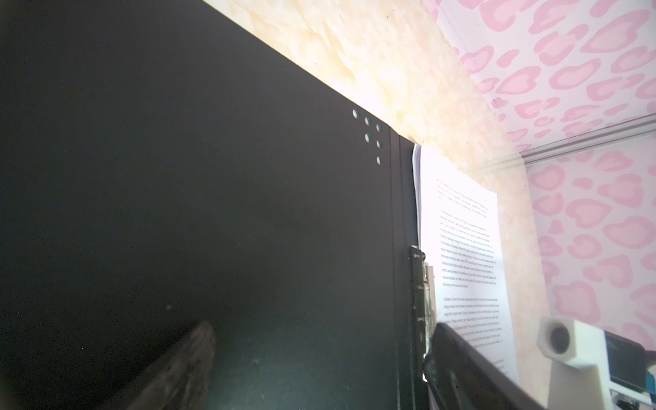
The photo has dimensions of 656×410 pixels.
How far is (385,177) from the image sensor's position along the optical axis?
20.3 centimetres

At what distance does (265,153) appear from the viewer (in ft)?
0.429

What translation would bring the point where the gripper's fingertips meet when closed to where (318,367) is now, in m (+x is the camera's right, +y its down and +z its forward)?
(0.000, 0.033, 0.033)

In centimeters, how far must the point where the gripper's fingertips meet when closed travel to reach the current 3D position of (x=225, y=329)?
4.2

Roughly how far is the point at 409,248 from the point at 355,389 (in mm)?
111

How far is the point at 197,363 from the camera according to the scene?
0.275 ft

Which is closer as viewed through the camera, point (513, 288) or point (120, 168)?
point (120, 168)

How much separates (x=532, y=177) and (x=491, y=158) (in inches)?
15.15

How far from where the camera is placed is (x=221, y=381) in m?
0.098

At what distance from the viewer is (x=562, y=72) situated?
467 millimetres

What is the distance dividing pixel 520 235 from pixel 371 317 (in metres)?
0.508

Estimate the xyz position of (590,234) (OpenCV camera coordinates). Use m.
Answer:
(0.678, 0.069, 0.572)

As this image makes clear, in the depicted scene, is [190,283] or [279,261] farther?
[279,261]

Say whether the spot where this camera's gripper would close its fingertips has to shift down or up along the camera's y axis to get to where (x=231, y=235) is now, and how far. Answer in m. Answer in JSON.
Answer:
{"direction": "up", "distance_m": 0.037}

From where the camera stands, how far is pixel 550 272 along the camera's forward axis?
1.991ft

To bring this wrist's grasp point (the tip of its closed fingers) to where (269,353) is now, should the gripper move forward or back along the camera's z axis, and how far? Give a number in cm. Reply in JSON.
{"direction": "forward", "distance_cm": 1.7}

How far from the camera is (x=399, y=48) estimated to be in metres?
0.272

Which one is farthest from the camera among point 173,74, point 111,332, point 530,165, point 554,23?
point 530,165

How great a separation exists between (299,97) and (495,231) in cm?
38.8

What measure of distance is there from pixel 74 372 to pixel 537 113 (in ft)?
2.723

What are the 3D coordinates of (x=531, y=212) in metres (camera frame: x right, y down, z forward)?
(0.565, 0.018, 0.608)

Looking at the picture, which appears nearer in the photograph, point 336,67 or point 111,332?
point 111,332

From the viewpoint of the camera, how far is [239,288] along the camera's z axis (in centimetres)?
10.9

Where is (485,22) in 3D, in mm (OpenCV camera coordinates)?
(292, -299, 401)

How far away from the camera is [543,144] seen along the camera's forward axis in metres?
0.655

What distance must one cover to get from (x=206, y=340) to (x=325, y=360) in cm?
7.1

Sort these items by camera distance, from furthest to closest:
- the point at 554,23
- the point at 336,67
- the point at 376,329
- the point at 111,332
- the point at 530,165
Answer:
1. the point at 530,165
2. the point at 554,23
3. the point at 336,67
4. the point at 376,329
5. the point at 111,332
